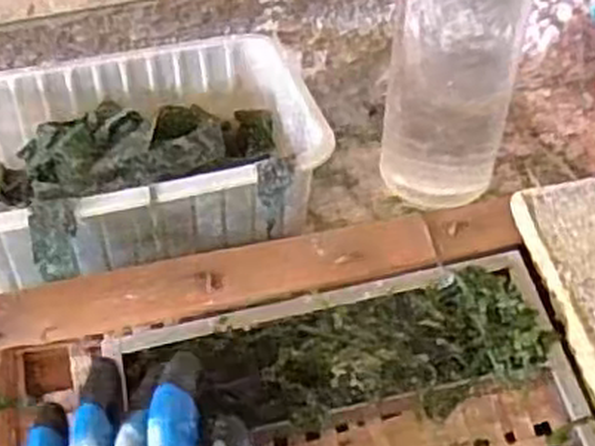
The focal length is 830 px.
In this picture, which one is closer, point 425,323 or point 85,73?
point 425,323

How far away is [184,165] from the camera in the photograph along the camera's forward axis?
0.560m

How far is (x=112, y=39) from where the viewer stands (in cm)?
62.2

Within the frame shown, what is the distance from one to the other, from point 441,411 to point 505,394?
0.123 feet

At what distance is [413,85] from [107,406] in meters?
0.289

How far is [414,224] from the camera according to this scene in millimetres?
527

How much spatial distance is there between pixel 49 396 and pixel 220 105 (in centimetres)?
27.7

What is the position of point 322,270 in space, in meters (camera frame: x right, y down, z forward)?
(0.015, 0.029, 0.504)

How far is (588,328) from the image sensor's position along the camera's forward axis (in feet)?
1.509

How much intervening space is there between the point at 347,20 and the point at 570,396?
14.21 inches

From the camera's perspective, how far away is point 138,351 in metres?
0.461

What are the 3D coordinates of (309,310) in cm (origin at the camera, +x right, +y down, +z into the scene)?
(0.7, 5.0, 47.8)

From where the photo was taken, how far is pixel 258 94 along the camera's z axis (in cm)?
65.4

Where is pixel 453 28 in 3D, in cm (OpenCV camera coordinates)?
(9.9, -12.4, 53.3)

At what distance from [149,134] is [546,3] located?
0.371 meters

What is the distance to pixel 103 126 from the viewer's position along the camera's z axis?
1.924 ft

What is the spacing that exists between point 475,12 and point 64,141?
287mm

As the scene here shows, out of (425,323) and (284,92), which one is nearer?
(425,323)

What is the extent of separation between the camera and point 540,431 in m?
0.455

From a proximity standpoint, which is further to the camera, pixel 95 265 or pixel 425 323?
pixel 95 265

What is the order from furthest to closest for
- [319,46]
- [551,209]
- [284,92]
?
[319,46] → [284,92] → [551,209]

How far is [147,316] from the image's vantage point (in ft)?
1.629

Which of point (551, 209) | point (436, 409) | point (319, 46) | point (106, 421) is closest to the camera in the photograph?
point (106, 421)
